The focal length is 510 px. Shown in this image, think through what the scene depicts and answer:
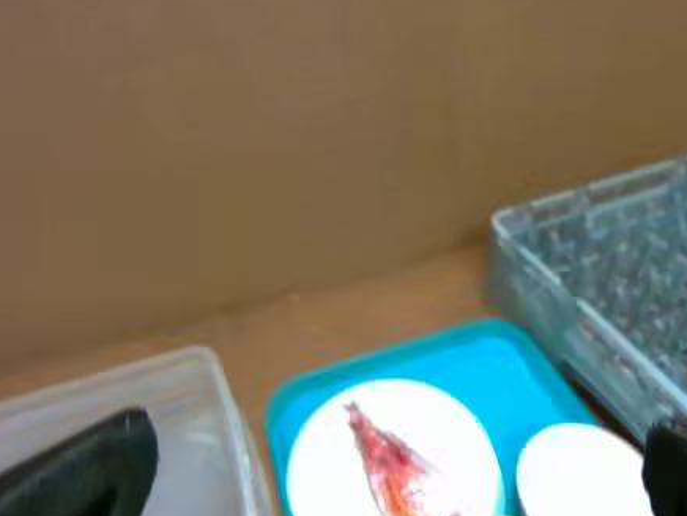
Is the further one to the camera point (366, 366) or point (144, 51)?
point (366, 366)

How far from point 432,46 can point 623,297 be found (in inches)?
14.43

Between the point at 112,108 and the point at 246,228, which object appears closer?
the point at 112,108

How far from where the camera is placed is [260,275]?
2.110 ft

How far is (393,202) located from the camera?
63.7cm

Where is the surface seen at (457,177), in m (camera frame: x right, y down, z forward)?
(0.147, -0.103, 0.646)

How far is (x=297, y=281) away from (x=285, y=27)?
0.309 m

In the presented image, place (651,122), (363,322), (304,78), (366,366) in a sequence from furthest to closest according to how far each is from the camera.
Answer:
(651,122) > (363,322) > (366,366) > (304,78)

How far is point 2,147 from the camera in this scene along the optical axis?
0.468m

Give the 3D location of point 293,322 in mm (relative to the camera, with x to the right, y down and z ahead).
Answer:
(-58, 78, 628)

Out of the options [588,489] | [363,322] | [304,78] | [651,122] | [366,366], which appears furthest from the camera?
[651,122]

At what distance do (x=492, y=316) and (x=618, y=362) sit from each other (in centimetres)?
17.9

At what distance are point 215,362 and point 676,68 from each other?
0.692m

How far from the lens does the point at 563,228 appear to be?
25.55 inches

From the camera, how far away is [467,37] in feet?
1.739

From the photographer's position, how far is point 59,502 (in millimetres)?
74

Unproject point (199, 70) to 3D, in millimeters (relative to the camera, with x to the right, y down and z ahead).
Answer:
(-128, -168, 473)

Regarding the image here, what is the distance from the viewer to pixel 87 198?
51.7cm

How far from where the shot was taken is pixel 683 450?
0.077m

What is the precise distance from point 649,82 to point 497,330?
15.99 inches

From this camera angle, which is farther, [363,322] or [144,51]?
[363,322]

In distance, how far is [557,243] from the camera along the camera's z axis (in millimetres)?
650

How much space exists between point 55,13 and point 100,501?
44.1cm
